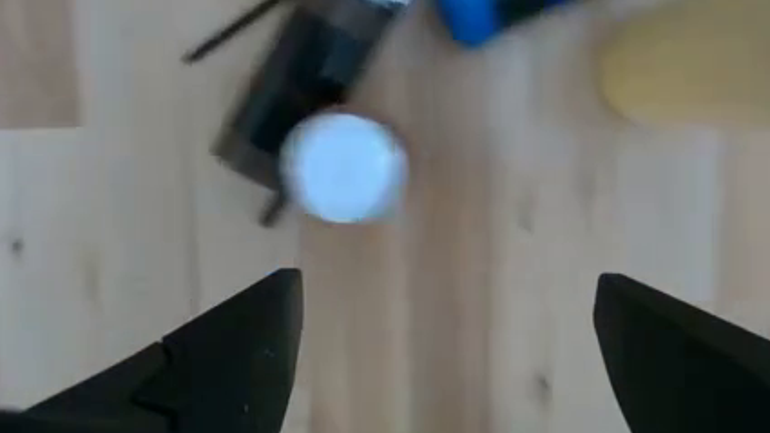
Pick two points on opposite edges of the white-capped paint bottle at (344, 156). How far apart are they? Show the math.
Physical size ~ 2.7 cm
Opposite edges: (330, 221), (354, 113)
Size in the image = sqrt((354 - 330)**2 + (221 - 113)**2) = 111 px
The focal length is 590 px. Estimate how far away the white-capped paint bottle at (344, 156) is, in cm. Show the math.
Depth = focal length * physical size / size in the image = 590 * 2.7 / 111 = 14.4 cm
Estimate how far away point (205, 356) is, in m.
0.071
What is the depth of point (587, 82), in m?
0.238
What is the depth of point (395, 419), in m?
0.256
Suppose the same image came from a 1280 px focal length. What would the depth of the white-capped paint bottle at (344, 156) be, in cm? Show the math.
Depth = focal length * physical size / size in the image = 1280 * 2.7 / 111 = 31.1 cm
